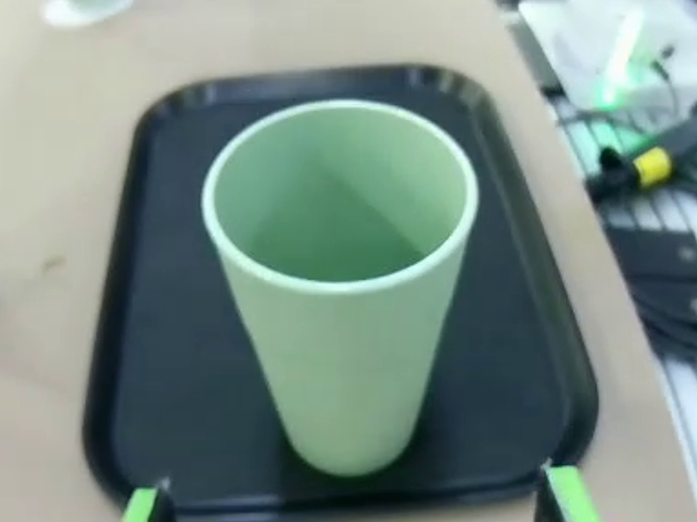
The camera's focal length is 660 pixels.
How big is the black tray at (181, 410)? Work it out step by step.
Real size ≈ 26.3 cm
Edge pixels: (101, 318), (555, 268)
Apparent size = √((555 - 101)² + (318 - 268)²) = 457 px
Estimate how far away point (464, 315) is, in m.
0.364
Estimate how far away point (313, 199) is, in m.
0.258
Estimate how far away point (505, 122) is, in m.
0.465
